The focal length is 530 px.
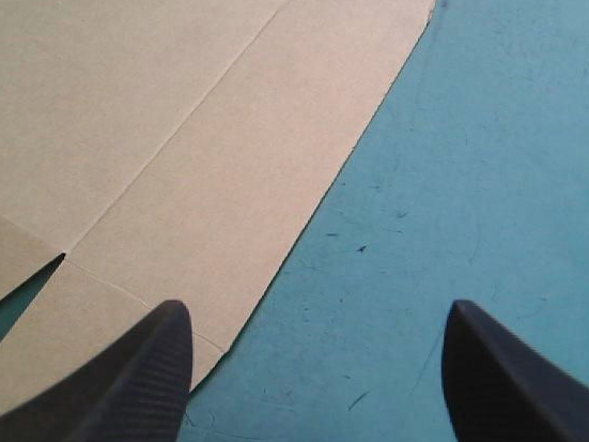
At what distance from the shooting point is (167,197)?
0.978 ft

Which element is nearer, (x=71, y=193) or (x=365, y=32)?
(x=71, y=193)

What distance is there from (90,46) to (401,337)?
10.25 inches

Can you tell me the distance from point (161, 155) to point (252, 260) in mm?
84

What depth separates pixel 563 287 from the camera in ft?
0.973

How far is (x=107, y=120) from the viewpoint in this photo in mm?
316

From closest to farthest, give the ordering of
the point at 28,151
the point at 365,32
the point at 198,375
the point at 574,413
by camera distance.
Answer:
the point at 574,413, the point at 198,375, the point at 28,151, the point at 365,32

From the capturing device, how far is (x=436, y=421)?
0.262 metres

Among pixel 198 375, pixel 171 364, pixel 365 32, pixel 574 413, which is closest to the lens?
pixel 574 413

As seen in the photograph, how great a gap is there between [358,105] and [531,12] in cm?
16.6

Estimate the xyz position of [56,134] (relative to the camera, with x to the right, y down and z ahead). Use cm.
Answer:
(-13.7, -5.0, 30.9)

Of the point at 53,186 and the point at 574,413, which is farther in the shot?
the point at 53,186

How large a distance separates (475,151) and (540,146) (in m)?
0.045

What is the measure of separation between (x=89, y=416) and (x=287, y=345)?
200 millimetres

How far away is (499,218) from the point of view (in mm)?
312

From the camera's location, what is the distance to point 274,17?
14.42 inches

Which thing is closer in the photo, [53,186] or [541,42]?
[53,186]

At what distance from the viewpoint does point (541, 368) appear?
89mm

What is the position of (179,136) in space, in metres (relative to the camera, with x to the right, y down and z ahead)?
(-0.069, -0.051, 0.316)

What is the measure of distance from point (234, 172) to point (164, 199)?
4.3 centimetres

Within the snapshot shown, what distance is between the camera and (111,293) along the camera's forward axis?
273mm

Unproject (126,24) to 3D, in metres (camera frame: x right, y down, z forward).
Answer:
(-0.111, -0.130, 0.350)

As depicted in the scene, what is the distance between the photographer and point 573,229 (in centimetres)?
31.2
